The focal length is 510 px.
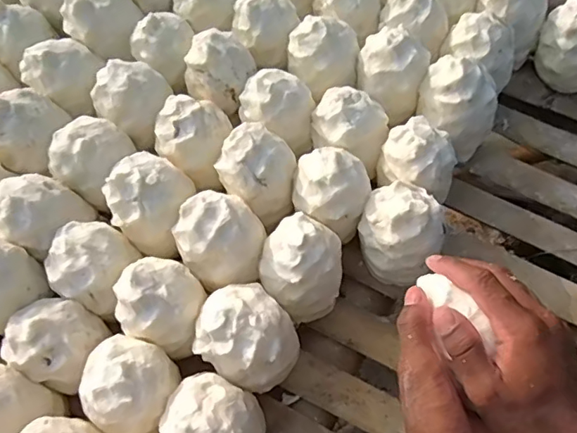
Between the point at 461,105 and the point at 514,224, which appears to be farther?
the point at 514,224

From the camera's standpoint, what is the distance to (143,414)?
435 mm

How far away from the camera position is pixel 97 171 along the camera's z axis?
0.521m

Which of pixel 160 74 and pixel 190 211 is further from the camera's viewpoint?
pixel 160 74

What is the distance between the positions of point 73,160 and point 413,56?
369mm

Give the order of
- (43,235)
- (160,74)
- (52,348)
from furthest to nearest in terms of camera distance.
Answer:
(160,74) → (43,235) → (52,348)

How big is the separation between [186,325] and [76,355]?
10.3cm

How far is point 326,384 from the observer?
52.3 cm

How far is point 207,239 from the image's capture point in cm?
47.2

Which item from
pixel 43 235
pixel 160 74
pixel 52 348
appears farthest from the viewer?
pixel 160 74

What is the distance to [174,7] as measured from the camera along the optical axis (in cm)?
62.3

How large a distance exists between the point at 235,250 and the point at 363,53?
0.886ft

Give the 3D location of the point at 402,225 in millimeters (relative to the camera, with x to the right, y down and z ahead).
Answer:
(106, 9, 471)

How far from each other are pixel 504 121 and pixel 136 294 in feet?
1.599

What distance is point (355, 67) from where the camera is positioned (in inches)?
22.94

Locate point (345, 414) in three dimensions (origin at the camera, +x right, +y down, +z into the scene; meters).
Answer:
(0.059, 0.202, 0.515)

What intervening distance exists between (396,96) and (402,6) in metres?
0.111

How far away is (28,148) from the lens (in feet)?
1.773

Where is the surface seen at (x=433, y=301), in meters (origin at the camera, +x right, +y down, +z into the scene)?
(0.106, 0.062, 0.369)

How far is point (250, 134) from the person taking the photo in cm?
50.4

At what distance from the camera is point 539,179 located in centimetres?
61.4

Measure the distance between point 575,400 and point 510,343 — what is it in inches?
2.04

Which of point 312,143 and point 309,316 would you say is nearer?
point 309,316
